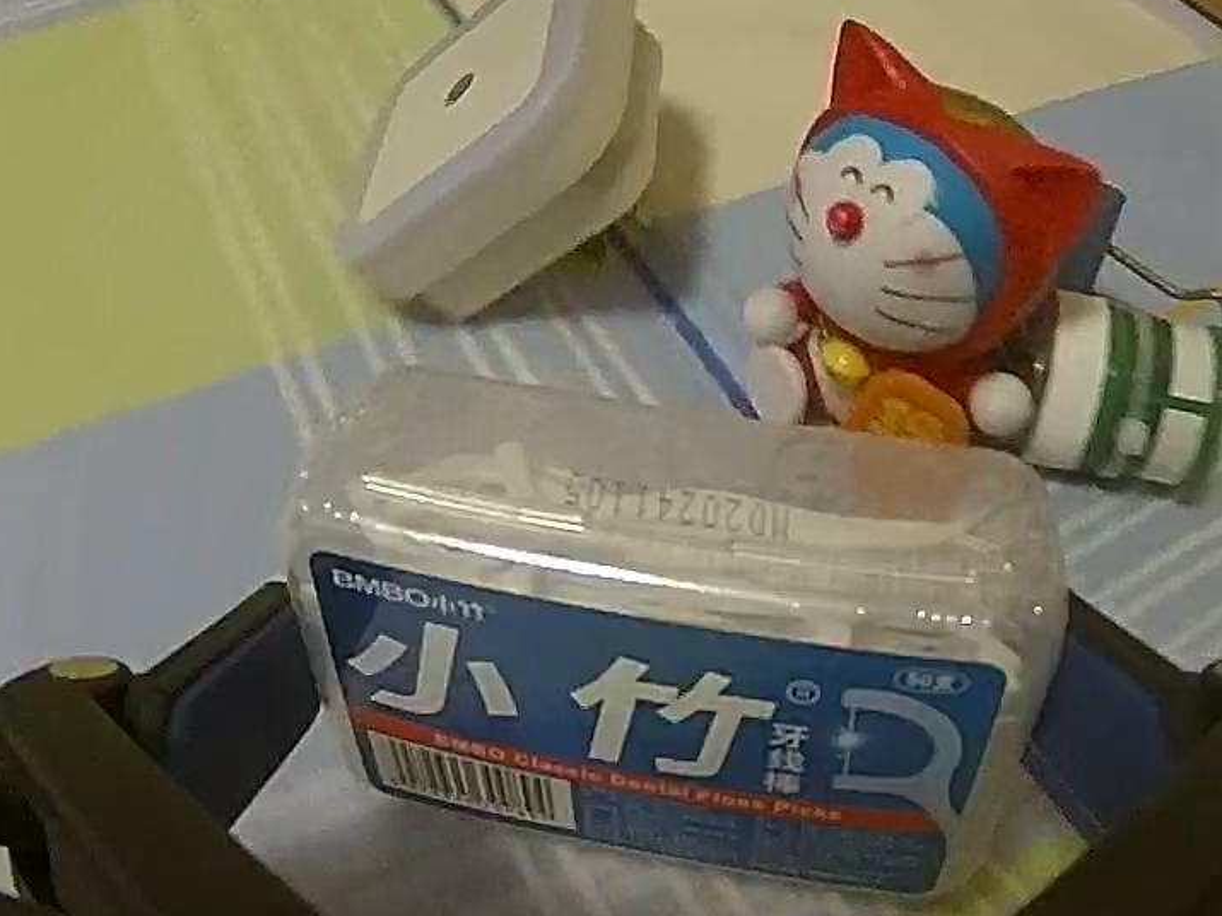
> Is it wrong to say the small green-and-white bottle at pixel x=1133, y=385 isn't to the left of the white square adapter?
No.
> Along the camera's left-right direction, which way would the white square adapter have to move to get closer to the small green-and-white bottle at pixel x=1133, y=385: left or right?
Right.
